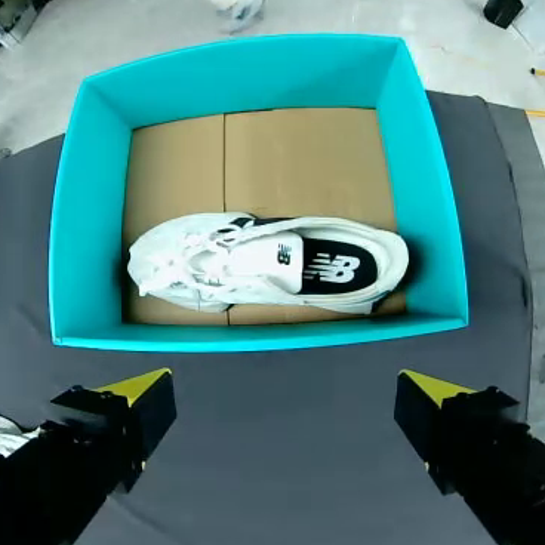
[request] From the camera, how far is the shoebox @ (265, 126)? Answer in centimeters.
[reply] about 38 centimeters
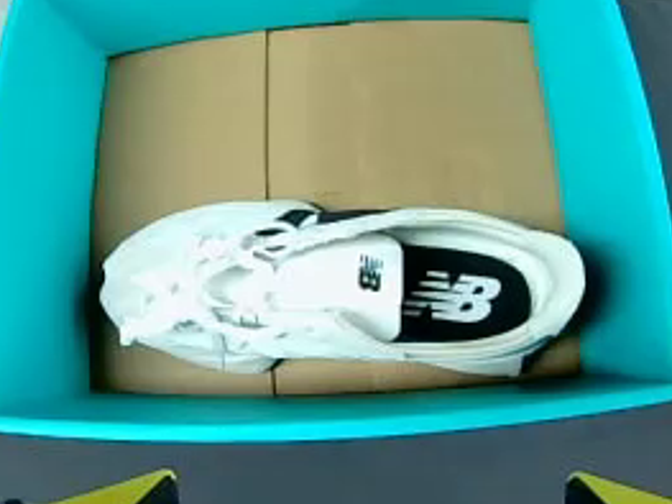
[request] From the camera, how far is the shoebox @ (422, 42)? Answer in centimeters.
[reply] about 38 centimeters
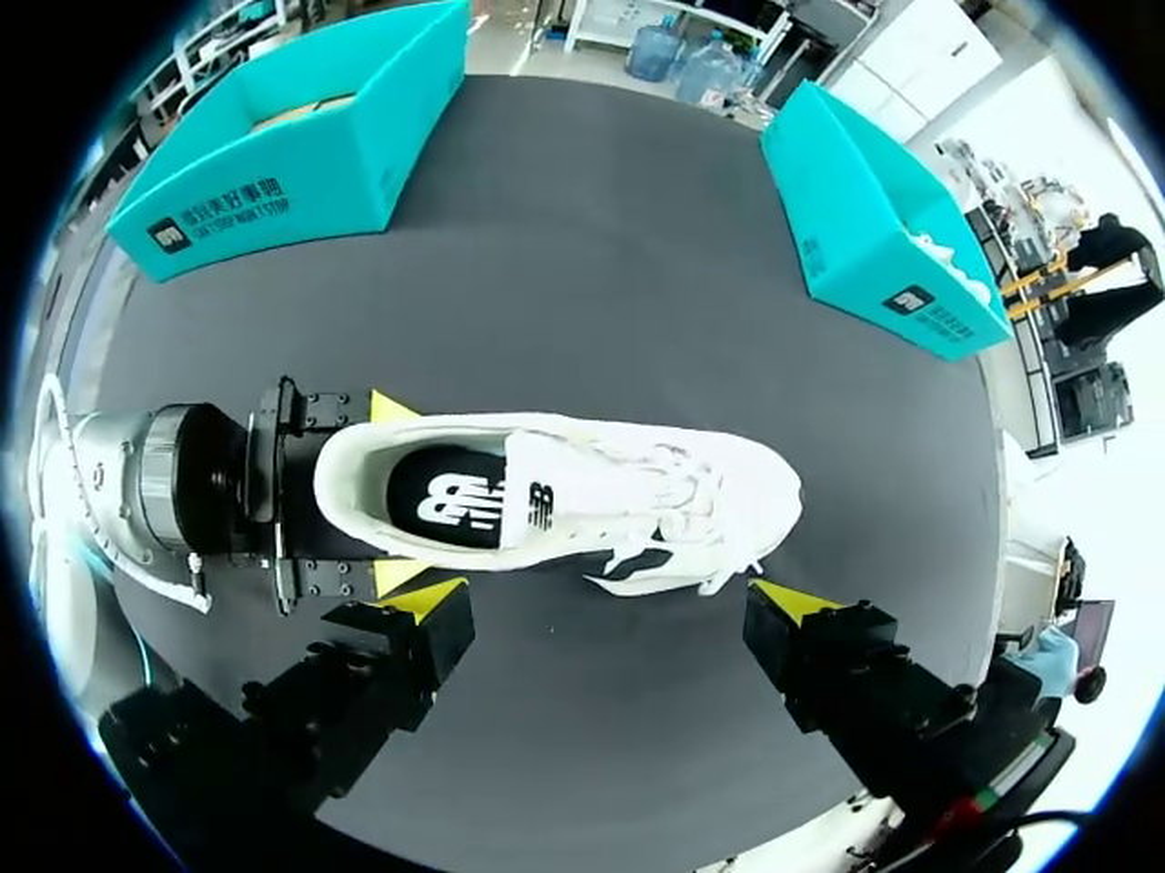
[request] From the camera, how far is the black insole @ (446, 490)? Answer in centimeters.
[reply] about 20 centimeters
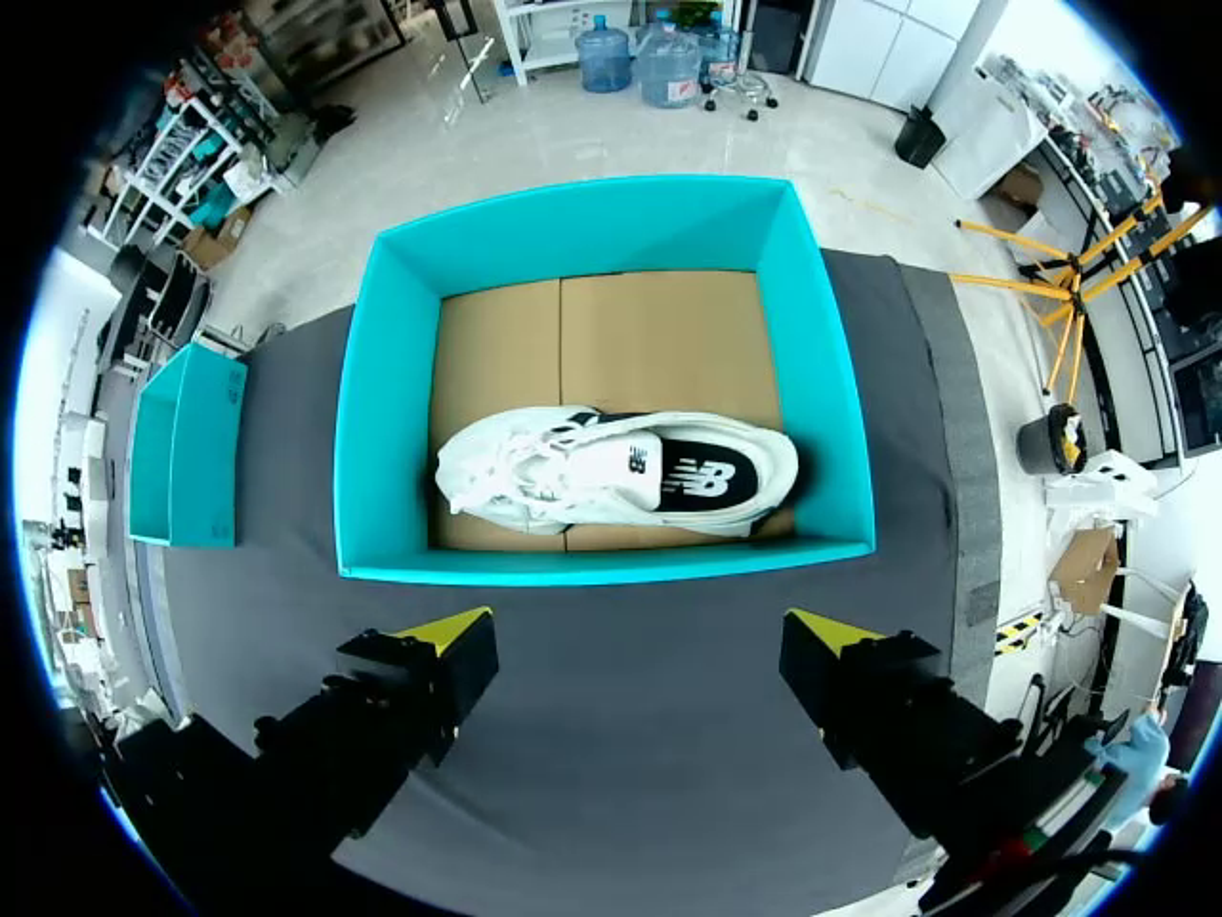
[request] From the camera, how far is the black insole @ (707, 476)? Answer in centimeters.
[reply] about 31 centimeters
